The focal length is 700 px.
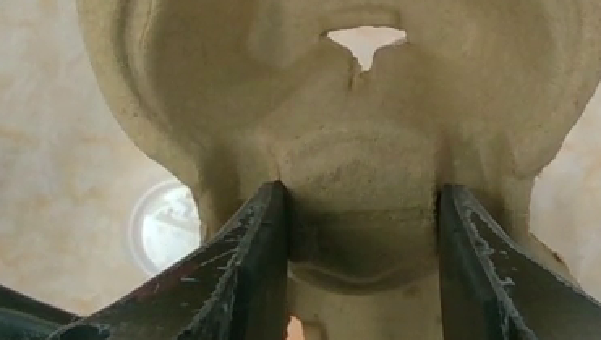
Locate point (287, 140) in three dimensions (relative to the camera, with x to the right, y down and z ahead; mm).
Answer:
(-2, -6, 147)

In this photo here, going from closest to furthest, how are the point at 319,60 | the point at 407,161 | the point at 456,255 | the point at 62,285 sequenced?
1. the point at 456,255
2. the point at 407,161
3. the point at 319,60
4. the point at 62,285

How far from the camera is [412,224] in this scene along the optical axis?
0.144 metres

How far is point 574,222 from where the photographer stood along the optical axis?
56.1 cm

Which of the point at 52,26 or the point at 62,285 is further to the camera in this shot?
the point at 52,26

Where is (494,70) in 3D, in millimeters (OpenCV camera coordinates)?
(42, -22, 147)

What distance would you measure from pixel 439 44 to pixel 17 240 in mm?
626

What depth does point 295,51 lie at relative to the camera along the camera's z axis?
167 mm

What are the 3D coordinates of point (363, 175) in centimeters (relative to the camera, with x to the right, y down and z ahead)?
(1.3, 0.1, 14.1)

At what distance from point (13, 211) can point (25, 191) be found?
21 mm

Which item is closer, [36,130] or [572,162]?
[572,162]

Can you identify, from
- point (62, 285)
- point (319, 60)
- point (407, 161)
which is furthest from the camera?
point (62, 285)

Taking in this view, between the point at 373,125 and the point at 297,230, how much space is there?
0.087 feet

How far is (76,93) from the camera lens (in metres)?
0.753

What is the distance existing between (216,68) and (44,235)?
1.945 feet

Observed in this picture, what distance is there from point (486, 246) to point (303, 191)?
1.91 inches

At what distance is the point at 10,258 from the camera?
701 millimetres

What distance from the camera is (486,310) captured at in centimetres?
8.3

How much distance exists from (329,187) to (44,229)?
24.15 inches

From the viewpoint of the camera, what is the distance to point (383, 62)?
0.536 ft

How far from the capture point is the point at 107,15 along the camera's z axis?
13.7 cm

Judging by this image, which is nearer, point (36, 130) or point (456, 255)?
point (456, 255)

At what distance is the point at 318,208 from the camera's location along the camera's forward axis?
0.473ft
